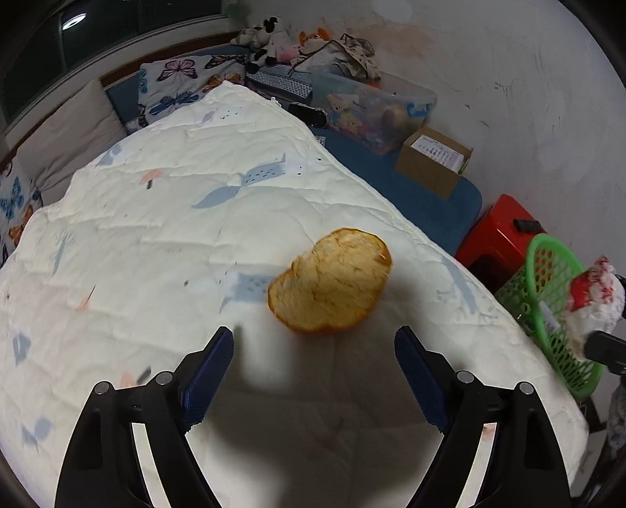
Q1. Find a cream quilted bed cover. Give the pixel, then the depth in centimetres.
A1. column 157, row 242, 15.7 cm

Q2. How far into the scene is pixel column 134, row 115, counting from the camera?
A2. Approximately 79.4 cm.

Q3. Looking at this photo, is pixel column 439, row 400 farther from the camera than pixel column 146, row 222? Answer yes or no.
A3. no

